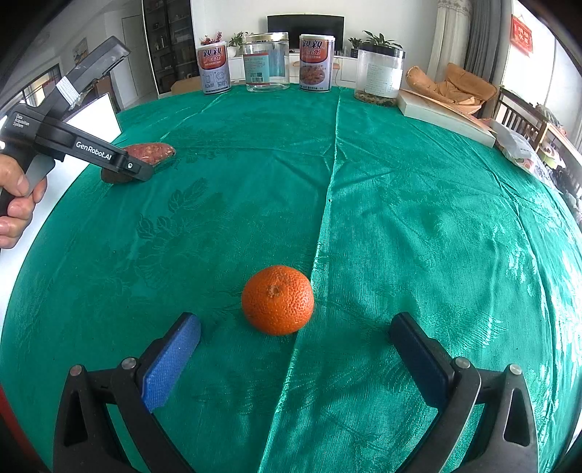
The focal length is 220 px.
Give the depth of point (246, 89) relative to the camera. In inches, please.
roughly 14.3 in

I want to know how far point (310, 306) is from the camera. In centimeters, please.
roughly 10.0 cm

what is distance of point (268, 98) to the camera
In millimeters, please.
roughly 320 mm

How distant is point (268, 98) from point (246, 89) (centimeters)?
roughly 9.6 cm

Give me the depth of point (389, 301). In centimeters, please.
roughly 11.8 cm

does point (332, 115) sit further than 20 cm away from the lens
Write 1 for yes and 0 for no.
1

